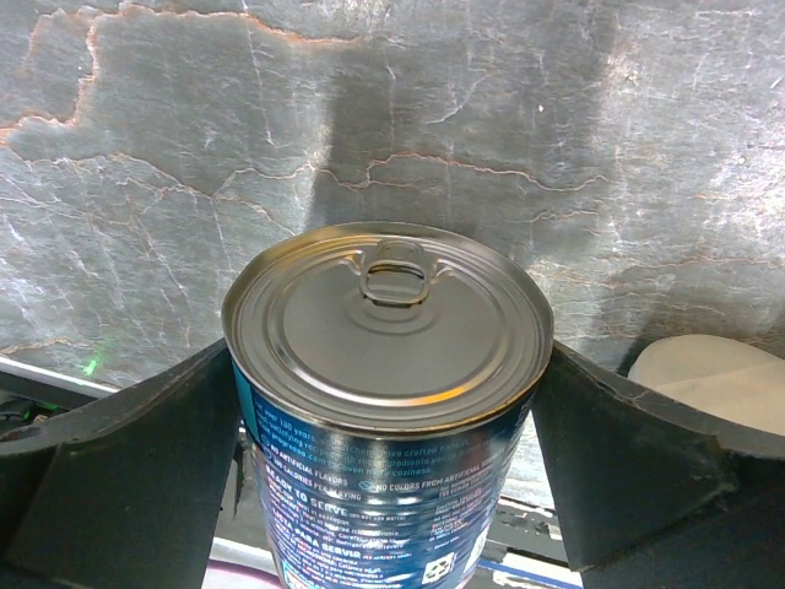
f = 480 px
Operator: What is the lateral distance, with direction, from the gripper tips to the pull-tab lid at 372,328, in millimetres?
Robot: 3mm to the left
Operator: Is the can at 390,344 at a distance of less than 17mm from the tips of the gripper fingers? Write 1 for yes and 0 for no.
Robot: 0
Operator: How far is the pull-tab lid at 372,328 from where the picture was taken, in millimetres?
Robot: 117mm
